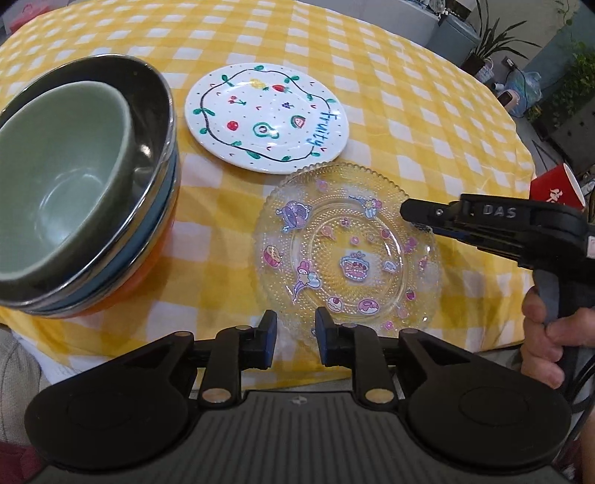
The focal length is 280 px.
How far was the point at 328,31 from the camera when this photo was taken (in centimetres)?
33.2

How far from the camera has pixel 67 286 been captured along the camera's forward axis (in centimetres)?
6.9

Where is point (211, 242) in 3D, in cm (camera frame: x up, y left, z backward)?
(0.4, 5.6, -17.2)

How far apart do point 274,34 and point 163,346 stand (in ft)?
1.247

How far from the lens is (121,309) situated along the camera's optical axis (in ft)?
0.456

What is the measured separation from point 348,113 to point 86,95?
23.6cm

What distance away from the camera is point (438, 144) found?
28.7 cm

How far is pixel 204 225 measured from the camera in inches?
6.85

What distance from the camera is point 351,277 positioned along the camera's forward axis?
0.615 ft

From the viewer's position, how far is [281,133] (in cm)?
21.2

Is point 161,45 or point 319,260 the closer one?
point 319,260

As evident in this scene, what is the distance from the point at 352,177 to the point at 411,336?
0.501ft

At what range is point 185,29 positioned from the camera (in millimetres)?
251

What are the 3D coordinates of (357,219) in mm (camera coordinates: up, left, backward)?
(22, -44, -206)

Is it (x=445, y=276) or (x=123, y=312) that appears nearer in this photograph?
(x=123, y=312)

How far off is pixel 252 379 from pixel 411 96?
377mm

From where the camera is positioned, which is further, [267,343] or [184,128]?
[184,128]
